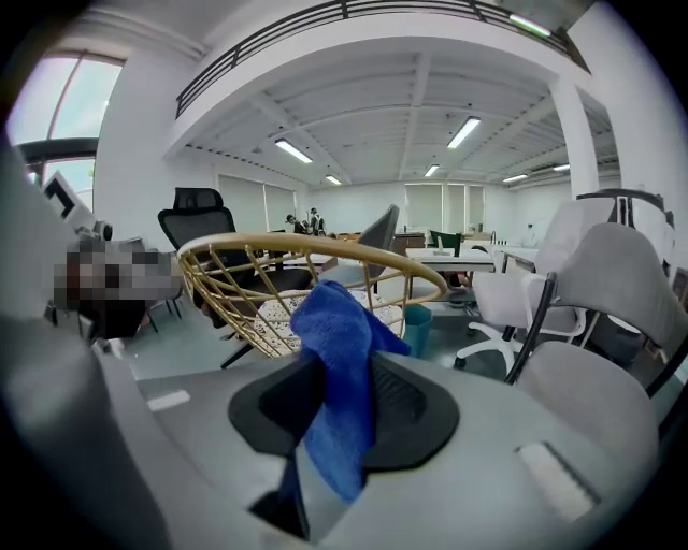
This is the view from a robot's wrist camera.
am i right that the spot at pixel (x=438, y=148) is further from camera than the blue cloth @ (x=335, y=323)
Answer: Yes
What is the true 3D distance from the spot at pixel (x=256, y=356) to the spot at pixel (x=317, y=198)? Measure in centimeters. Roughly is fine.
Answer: Roughly 566 cm
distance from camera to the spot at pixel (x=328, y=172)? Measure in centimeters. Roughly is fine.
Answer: Roughly 477 cm
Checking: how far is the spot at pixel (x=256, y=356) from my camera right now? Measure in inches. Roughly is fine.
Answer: Roughly 34 in
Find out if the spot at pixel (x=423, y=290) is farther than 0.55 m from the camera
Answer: Yes
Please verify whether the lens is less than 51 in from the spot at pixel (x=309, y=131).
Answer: No
